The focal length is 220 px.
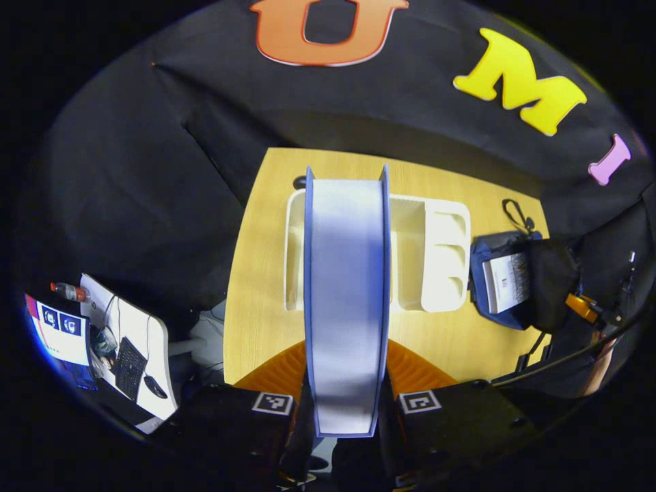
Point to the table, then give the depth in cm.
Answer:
[253,301], 45.2 cm

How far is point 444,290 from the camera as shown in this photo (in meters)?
0.33

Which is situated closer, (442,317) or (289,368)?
(289,368)

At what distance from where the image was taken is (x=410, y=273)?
394 mm

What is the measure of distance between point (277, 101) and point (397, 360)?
0.54 meters

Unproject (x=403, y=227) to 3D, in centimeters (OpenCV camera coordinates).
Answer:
(16.2, -4.6, 44.3)

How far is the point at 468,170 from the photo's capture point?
535 millimetres

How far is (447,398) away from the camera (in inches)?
2.33

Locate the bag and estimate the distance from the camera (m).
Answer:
(493, 273), 0.422 m

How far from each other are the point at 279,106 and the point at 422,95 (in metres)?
0.31

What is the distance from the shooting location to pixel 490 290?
0.43 metres

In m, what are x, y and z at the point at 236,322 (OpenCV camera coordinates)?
(-0.211, 0.195, 0.433)

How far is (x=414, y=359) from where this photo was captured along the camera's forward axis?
0.351 ft

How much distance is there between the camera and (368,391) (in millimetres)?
102

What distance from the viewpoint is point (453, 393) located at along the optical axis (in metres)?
0.06

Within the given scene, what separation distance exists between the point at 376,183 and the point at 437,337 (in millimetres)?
479

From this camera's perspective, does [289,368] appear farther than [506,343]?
No

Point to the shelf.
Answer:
[431, 260]

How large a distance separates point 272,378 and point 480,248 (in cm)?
59.4

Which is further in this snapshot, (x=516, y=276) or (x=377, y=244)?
(x=516, y=276)

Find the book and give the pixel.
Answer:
(345, 301)
